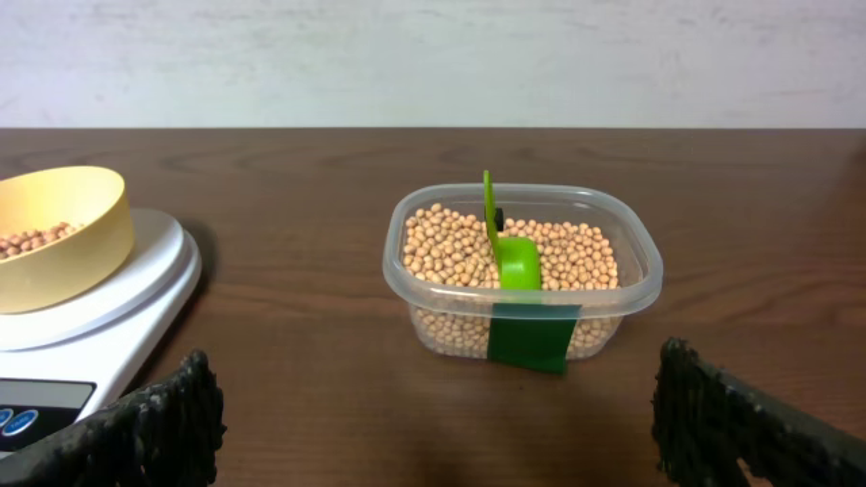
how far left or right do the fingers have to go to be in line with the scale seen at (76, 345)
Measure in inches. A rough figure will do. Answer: Maybe 9 inches left.
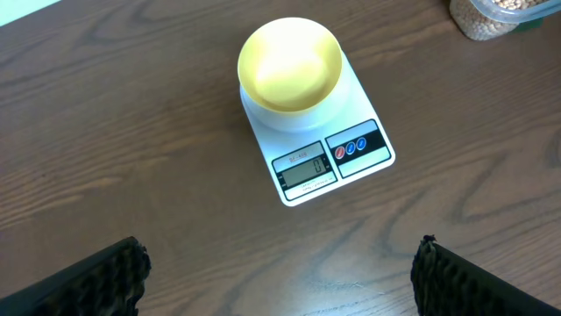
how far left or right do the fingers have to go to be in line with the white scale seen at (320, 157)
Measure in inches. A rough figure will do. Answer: Maybe 2 inches right.
